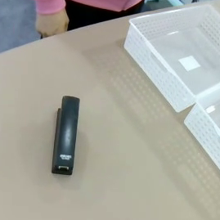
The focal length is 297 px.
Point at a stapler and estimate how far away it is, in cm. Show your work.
Location: (66, 133)
Edge pixels: (61, 173), (69, 96)
Apparent size = sqrt((69 - 61)**2 + (173 - 96)**2) = 77 px
Actual size ~ 12.0 cm
Distance = focal length * actual size / apparent size = 297 * 12.0 / 77 = 46.3 cm
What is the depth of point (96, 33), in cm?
62.1
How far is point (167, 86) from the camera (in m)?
0.579
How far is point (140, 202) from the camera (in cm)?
48.3
